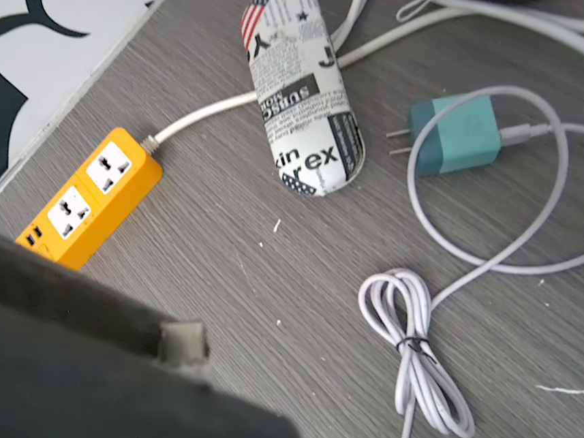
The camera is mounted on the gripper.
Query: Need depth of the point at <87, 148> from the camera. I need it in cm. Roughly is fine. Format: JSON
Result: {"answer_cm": 41}
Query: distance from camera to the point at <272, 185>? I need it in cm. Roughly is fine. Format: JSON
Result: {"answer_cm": 36}
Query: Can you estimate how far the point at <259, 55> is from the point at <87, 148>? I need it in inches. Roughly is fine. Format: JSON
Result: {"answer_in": 7}
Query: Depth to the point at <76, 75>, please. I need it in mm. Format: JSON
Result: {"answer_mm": 470}
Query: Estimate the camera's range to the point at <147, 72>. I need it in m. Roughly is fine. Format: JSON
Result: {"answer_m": 0.42}
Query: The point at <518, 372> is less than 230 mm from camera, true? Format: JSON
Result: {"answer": false}
